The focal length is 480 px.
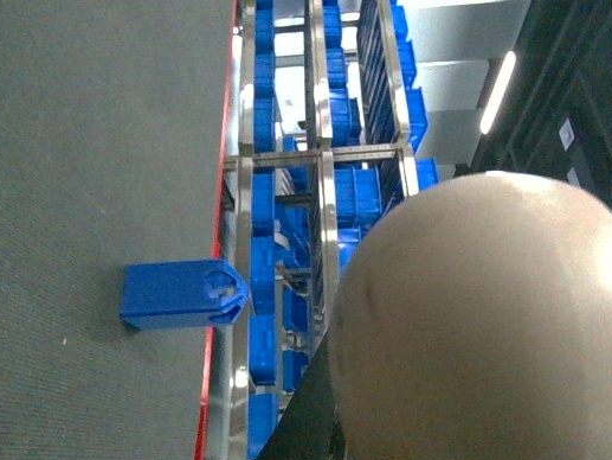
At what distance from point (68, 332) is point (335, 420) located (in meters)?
0.317

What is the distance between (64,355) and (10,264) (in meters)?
0.084

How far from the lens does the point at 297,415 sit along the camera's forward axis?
8.3 centimetres

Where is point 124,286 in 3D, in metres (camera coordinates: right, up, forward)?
(-0.159, -0.049, 0.427)

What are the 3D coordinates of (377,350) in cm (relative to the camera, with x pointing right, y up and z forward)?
(1.1, -1.9, 7.4)

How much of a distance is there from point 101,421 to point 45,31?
0.957 feet

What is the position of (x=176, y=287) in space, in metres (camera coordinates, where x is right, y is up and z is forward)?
(-0.106, -0.047, 0.399)

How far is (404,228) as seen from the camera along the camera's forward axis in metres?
0.078

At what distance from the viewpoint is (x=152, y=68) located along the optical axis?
51.8cm

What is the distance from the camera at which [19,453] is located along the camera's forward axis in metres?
0.290

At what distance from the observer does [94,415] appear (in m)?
0.373

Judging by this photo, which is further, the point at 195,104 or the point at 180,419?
the point at 195,104

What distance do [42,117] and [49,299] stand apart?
0.393 ft

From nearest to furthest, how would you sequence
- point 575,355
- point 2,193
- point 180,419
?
point 575,355 < point 2,193 < point 180,419

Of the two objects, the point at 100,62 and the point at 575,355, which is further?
the point at 100,62

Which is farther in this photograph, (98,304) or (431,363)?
(98,304)

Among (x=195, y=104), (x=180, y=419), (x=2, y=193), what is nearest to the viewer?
(x=2, y=193)

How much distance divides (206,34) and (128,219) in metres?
0.423

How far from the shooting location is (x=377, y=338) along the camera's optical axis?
7.4 centimetres

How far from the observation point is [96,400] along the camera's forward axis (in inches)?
14.83

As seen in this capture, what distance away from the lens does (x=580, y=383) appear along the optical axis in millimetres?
60

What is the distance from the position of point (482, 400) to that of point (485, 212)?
28 mm

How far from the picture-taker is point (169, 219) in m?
0.555
